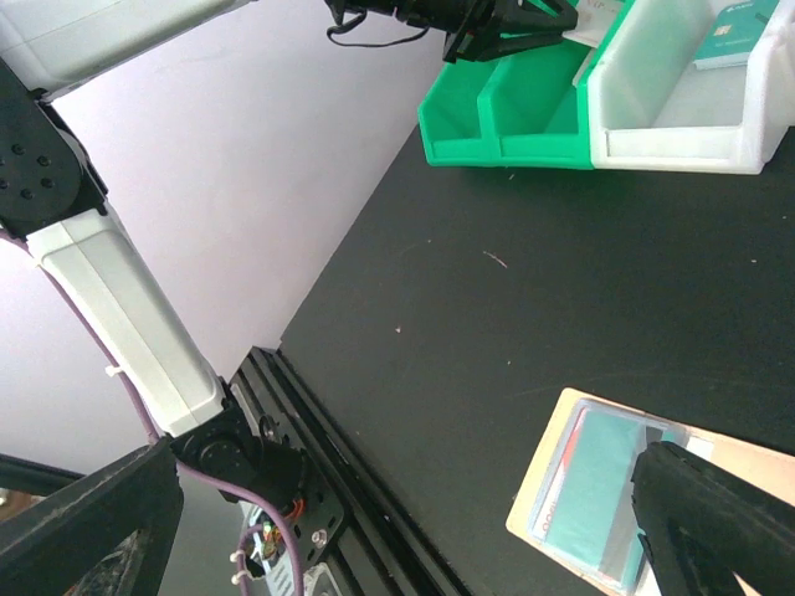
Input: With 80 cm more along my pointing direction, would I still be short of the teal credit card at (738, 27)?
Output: No.
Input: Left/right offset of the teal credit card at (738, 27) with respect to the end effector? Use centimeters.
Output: Right by 25.5 cm.
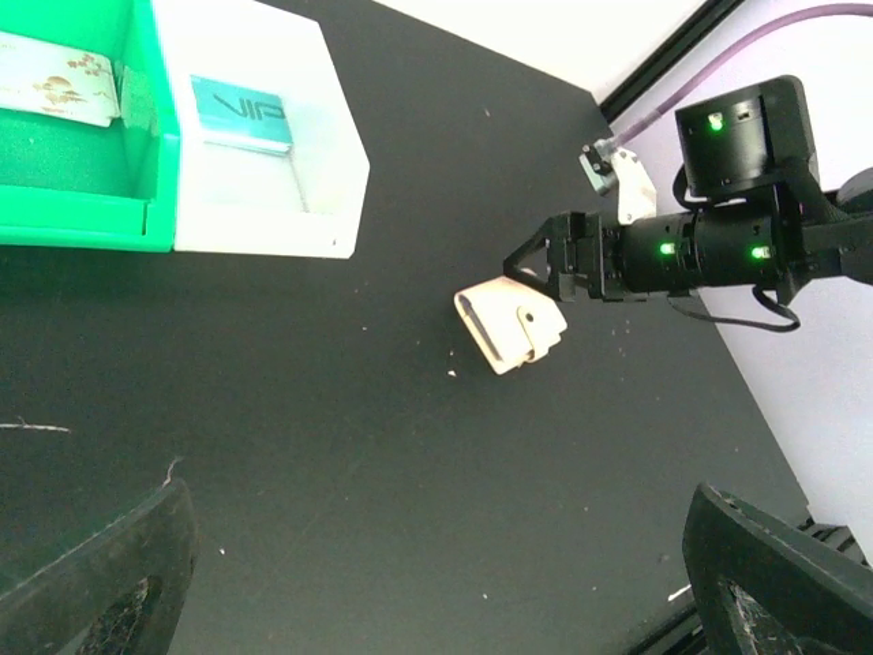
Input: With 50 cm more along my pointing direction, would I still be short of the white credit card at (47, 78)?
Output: No.
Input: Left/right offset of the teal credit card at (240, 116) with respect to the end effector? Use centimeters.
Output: Left by 15.7 cm.
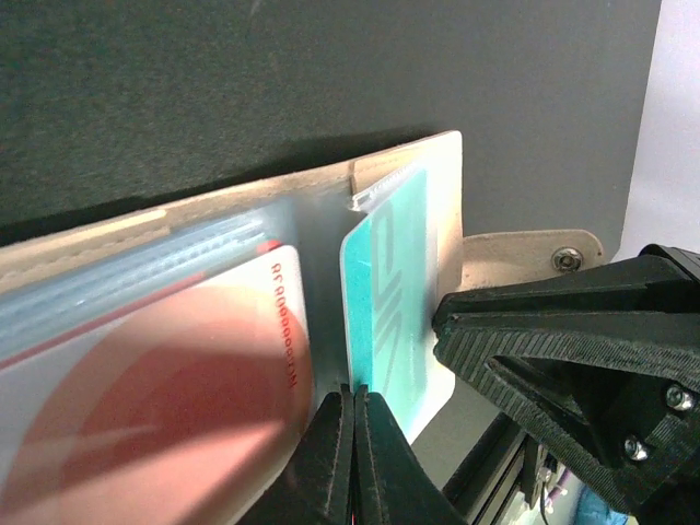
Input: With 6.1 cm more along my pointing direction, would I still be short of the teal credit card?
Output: No.
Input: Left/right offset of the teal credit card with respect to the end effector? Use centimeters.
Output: Right by 0.8 cm.
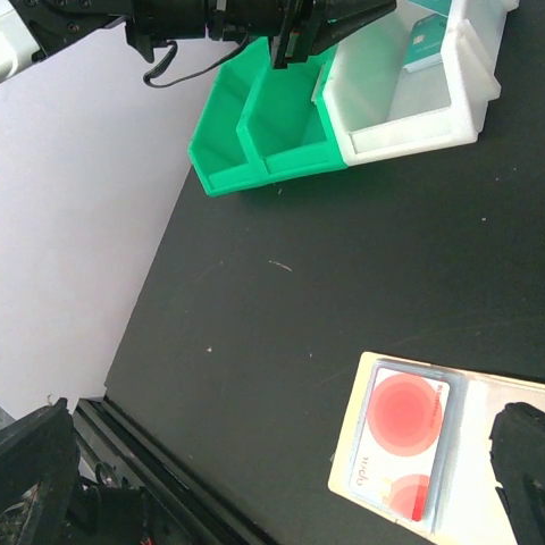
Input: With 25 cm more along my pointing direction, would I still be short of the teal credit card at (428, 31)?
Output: Yes.
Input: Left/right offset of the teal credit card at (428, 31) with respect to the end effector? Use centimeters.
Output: Right by 13.8 cm.
